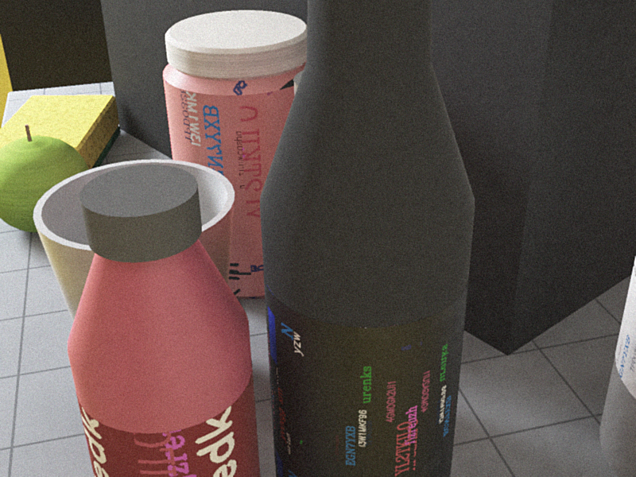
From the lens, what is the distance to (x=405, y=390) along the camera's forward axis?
226mm

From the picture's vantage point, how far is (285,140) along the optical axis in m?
0.212

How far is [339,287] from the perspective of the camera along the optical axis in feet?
0.683

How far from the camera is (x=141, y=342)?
208 millimetres

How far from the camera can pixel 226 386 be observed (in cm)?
22.2

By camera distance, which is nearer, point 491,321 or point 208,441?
point 208,441

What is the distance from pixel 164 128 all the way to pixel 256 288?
20.5 centimetres

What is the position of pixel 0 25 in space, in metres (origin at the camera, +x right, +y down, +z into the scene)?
(-0.310, -0.209, 0.792)

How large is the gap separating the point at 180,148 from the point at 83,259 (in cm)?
10.9

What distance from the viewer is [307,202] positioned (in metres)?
0.205

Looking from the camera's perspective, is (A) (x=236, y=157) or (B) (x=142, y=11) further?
(B) (x=142, y=11)

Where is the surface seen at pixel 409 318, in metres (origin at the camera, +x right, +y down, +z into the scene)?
(0.024, 0.021, 0.214)

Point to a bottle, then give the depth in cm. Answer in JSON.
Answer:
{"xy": [159, 336], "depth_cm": 20.8}

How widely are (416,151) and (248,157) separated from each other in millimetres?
191

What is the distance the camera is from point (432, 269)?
8.25 inches

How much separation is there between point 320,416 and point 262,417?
0.123 metres

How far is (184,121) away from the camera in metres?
0.382

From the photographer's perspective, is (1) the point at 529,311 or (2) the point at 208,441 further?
(1) the point at 529,311
